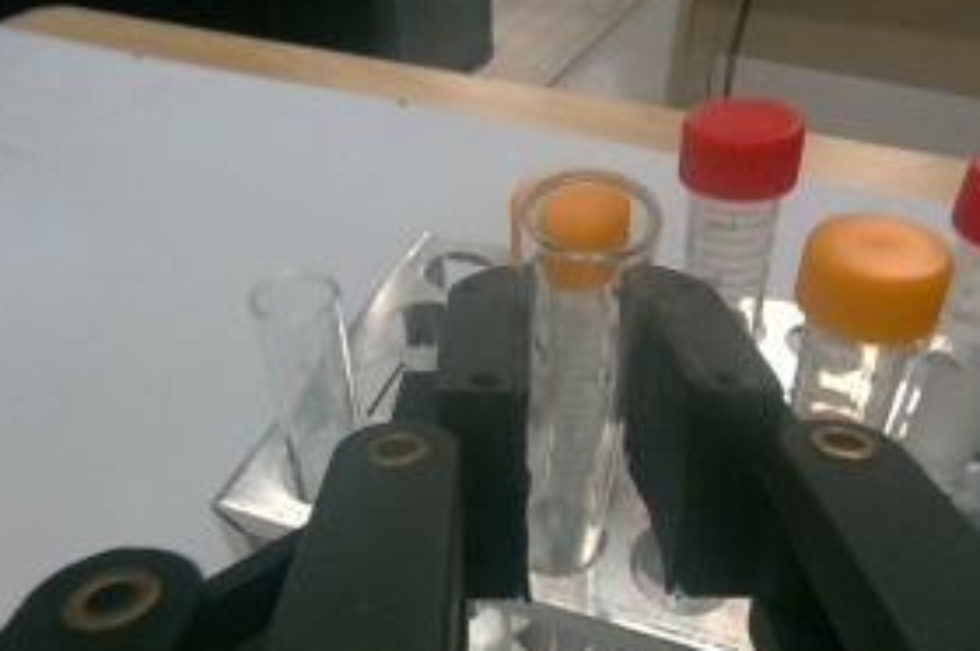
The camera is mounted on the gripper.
The red cap at (740,131) is roughly two centimetres across.
Depth-wise, of the orange-capped tube at (873,260) and the red cap at (740,131), the nearer is the orange-capped tube.
Measured point to point, the red cap at (740,131) and the orange-capped tube at (873,260) are three centimetres apart.
